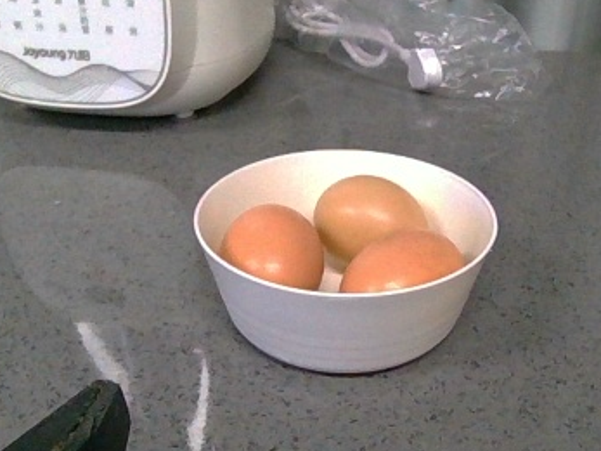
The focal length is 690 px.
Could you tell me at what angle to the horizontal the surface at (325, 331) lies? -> Roughly 75°.
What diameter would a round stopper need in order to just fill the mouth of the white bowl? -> Roughly 11.1 centimetres.
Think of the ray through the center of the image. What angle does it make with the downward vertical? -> Roughly 61°.
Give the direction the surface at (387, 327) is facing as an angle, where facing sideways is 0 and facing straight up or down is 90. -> Roughly 15°.
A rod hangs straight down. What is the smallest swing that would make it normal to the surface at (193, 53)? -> Roughly 83°.
